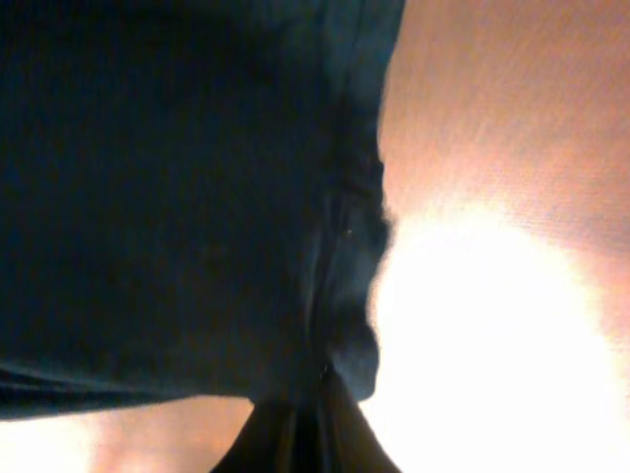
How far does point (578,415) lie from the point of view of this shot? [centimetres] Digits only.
36.0
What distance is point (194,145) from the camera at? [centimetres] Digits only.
27.5
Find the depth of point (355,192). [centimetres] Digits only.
28.8
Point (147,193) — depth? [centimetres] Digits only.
28.0
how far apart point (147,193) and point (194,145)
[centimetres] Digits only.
4.6
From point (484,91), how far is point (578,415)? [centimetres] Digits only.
28.3
